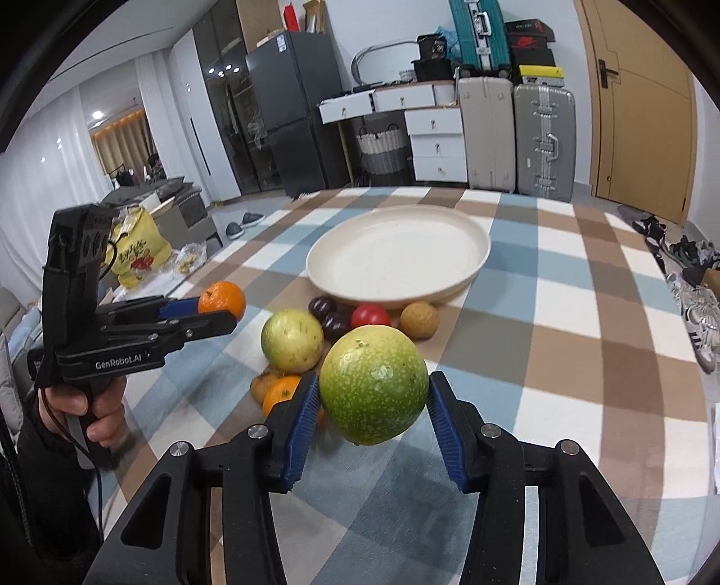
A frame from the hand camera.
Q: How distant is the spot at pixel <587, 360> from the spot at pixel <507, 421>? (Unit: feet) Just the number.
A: 0.3
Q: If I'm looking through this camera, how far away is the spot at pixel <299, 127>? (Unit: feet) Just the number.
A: 7.0
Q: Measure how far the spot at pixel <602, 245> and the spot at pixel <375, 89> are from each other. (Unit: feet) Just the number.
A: 7.6
